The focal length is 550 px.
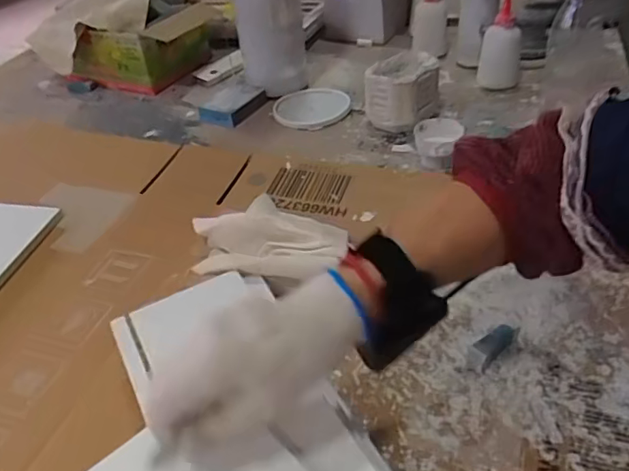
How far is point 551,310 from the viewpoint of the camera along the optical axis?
51.6cm

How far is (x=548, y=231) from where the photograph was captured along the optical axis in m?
0.342

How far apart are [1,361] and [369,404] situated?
1.155 ft

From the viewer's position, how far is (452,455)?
42.2 cm

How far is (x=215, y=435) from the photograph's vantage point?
12.20 inches

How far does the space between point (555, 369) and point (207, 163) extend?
1.750ft

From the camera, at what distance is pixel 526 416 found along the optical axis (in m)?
0.441

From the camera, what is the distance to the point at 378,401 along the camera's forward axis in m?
0.464

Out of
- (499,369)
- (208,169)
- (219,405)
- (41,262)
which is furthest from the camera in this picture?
(208,169)

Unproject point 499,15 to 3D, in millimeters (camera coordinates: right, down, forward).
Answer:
(276, -327, 816)

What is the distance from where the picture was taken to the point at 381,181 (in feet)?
2.299

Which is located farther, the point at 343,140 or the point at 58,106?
the point at 58,106

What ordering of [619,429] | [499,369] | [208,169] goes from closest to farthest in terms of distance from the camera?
[619,429]
[499,369]
[208,169]

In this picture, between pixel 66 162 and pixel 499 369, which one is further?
pixel 66 162

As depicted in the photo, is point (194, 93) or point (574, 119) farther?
point (194, 93)

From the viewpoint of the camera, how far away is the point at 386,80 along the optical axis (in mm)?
759

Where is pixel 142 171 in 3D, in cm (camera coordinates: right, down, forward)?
(-26.8, -10.0, 85.2)

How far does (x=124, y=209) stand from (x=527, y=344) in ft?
1.649

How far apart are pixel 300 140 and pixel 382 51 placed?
0.337 m

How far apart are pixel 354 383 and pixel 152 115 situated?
628mm

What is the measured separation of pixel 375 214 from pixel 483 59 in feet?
1.229

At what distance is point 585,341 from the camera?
48.8 centimetres

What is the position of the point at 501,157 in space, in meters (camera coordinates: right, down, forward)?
(0.118, -0.049, 0.345)
